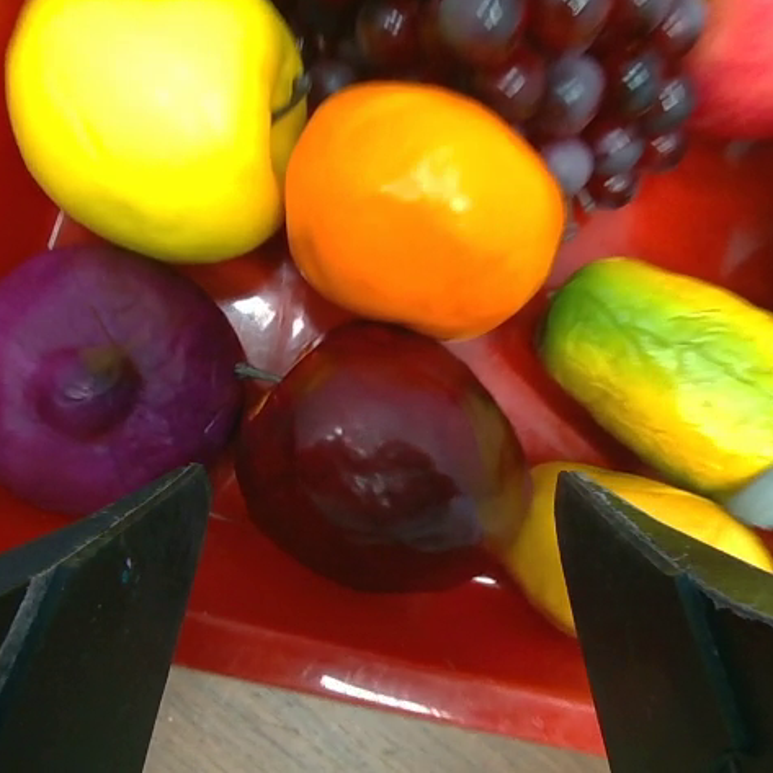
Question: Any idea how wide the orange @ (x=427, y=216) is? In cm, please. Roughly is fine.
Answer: 7 centimeters

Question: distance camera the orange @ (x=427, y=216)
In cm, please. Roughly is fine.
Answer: 15 centimeters

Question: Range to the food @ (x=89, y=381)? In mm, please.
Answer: 151 millimeters

